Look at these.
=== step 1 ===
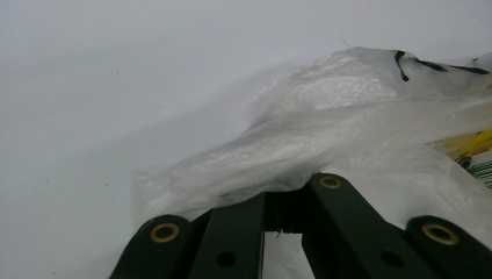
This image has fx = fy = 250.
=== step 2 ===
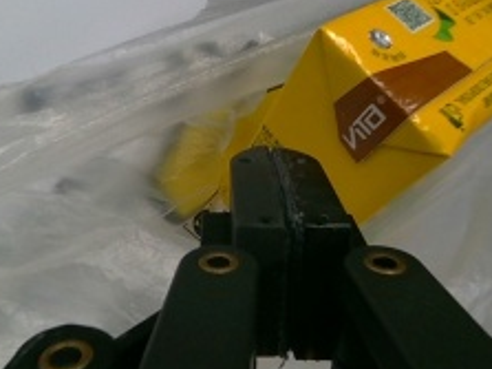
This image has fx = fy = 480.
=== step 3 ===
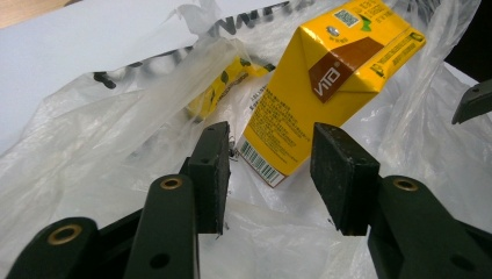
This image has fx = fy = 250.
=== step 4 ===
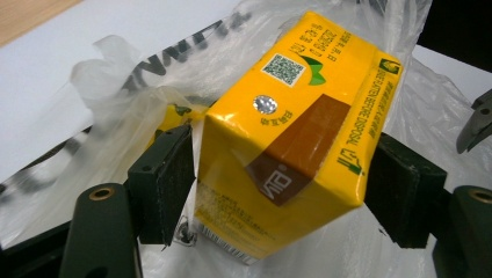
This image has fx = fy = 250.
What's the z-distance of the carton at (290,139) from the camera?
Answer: The camera depth at the carton at (290,139) is 5.9 centimeters.
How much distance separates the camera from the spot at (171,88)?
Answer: The spot at (171,88) sits 16.4 centimeters from the camera.
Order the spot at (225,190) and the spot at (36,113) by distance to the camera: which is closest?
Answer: Comparing the spot at (225,190) and the spot at (36,113), the smaller distance from the camera belongs to the spot at (225,190).
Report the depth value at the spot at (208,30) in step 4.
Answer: The estimated depth of the spot at (208,30) in step 4 from the camera is 18.4 centimeters.
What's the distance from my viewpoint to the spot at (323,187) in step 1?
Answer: The camera is separated from the spot at (323,187) in step 1 by 7.0 centimeters.
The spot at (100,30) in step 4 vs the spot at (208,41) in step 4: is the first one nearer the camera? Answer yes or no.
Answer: no
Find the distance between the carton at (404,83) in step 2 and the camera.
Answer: Seen from the camera, the carton at (404,83) in step 2 lies at a depth of 10.6 centimeters.
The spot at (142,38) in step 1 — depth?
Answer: From where the picture was taken, the spot at (142,38) in step 1 is about 12.5 centimeters away.
